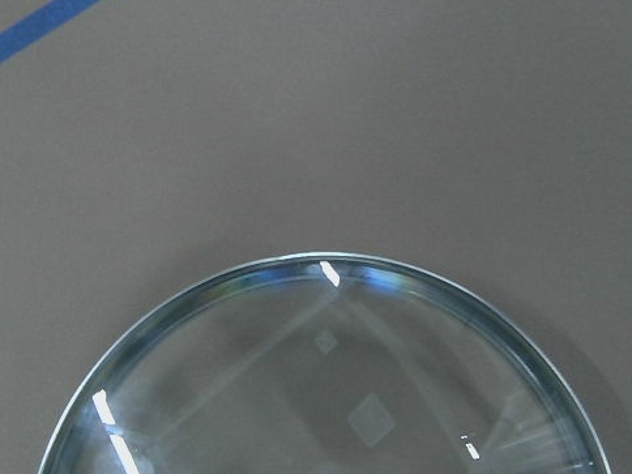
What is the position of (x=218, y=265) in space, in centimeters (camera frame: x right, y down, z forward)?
(-3.4, 1.0, 21.4)

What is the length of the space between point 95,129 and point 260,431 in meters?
0.122

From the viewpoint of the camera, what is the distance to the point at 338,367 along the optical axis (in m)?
0.205

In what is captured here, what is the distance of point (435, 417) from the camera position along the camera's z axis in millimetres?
204

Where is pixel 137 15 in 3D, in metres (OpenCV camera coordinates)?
(-0.067, -0.083, 0.226)

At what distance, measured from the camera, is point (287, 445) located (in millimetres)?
200

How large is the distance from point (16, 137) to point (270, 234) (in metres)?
0.098

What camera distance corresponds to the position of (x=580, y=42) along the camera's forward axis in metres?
0.238

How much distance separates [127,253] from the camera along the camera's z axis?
0.695 feet

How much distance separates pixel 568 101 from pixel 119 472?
0.208 metres

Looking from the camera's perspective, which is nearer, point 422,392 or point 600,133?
point 422,392

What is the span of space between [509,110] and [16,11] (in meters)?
0.189

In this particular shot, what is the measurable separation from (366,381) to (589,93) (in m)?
0.138

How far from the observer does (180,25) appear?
0.227 m

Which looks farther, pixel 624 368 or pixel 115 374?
pixel 624 368

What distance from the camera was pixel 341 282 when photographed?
20.8cm

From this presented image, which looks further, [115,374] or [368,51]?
[368,51]

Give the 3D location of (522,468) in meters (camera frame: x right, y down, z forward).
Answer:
(0.068, 0.076, 0.201)

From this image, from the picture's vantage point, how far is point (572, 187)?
8.98 inches

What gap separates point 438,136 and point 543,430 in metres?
0.108

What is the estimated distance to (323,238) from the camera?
0.715ft
